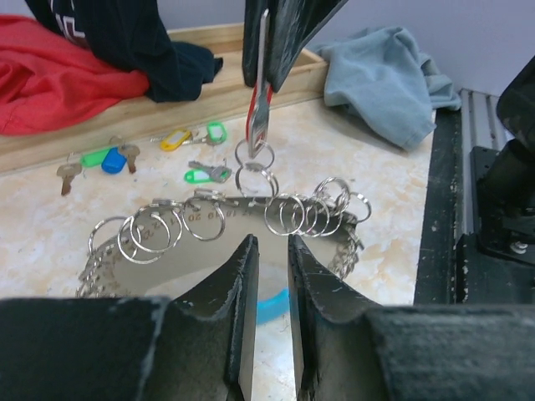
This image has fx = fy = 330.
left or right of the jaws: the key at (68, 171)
The answer is left.

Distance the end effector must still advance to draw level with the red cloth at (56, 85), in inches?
Around 8.6 in forward.

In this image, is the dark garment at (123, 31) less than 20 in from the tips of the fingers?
Yes

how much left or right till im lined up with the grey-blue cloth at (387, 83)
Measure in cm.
Maybe 15.7 cm right.

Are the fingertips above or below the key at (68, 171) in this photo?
The fingertips appear below the key at (68, 171) in the photo.

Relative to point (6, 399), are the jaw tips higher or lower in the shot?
In the shot, the jaw tips appear higher than point (6, 399).

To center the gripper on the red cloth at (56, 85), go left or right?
Going by the photo, left.

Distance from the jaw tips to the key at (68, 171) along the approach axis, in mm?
172 mm in the pointing direction.

